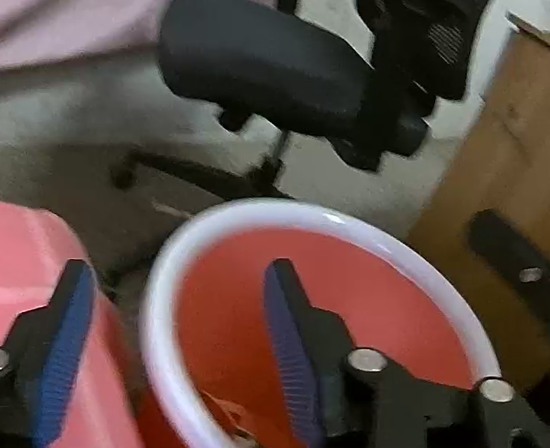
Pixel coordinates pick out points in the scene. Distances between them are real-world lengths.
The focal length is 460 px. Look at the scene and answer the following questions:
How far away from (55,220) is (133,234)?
2.233 feet

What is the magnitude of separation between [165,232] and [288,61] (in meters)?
0.535

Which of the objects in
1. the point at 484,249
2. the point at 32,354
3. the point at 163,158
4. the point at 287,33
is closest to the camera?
the point at 32,354

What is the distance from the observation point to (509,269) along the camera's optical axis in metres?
0.175

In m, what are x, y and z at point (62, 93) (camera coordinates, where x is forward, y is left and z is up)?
(0.998, 0.511, 0.312)

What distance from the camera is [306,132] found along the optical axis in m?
0.618

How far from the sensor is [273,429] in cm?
51.5

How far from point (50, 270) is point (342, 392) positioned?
23.3 centimetres

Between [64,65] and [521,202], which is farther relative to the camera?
[64,65]

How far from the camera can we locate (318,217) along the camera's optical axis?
1.397ft

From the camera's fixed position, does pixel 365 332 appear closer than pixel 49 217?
No

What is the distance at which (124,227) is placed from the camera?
3.239 ft

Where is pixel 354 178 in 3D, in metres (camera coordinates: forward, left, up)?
(1.525, -0.269, 0.146)

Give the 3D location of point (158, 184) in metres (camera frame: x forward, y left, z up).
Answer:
(1.129, 0.292, 0.098)

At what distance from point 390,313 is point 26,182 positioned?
2.912 ft

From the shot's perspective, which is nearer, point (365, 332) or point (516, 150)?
point (365, 332)

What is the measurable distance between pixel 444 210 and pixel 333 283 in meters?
0.436

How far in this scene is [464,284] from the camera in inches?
29.96

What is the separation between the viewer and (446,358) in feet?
1.205

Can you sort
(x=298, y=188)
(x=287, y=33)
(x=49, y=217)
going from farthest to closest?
(x=298, y=188) > (x=287, y=33) > (x=49, y=217)

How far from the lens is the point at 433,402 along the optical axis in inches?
3.07

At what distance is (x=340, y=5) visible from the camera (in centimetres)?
126.6

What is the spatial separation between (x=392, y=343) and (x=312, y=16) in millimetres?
1084
